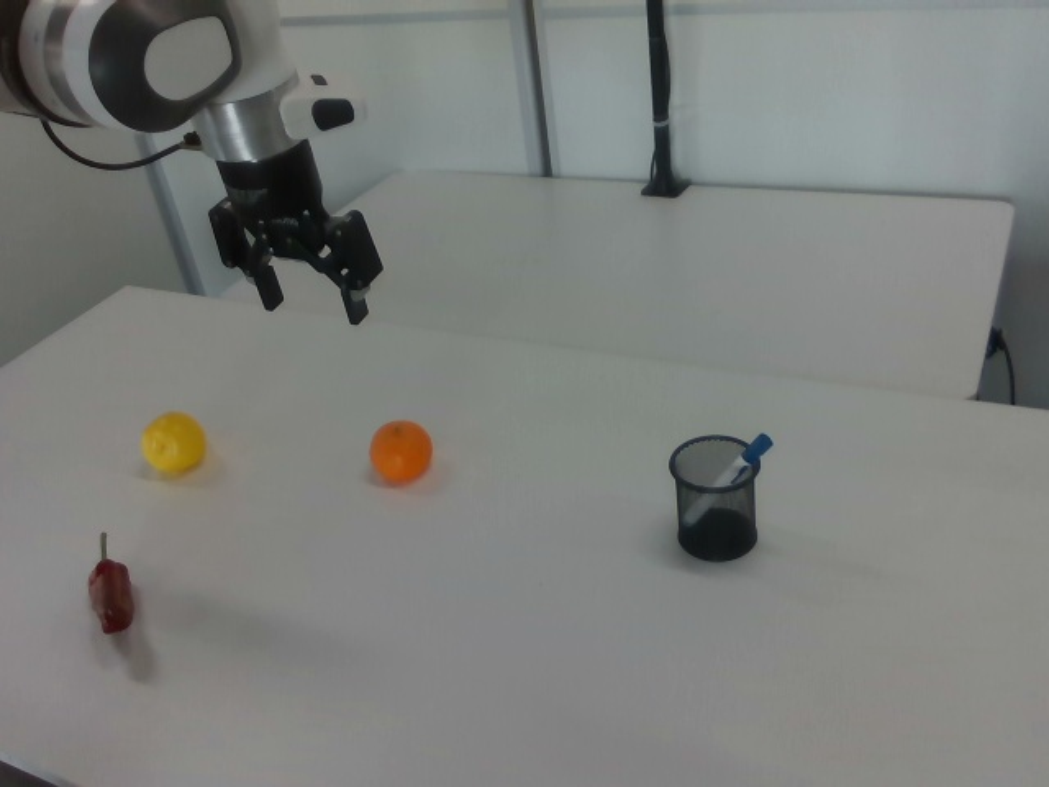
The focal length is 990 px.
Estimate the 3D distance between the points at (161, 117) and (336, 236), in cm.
18.3
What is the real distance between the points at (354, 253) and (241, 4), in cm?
20.6
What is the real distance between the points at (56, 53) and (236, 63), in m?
0.116
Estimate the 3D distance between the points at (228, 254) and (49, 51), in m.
0.263
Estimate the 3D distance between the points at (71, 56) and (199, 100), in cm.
8.2
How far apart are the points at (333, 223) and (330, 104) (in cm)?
9.7
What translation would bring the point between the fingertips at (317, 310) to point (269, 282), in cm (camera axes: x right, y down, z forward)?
-4.3, -2.5, 0.1
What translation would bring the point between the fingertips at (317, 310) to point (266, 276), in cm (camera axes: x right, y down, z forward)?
-4.5, -3.1, -0.4
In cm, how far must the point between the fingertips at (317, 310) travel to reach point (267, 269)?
5.7
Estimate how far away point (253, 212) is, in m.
0.794
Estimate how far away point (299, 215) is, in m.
0.812
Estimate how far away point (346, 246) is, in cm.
81.2
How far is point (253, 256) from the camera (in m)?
0.860
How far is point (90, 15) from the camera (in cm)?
62.4
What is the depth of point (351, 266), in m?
0.824
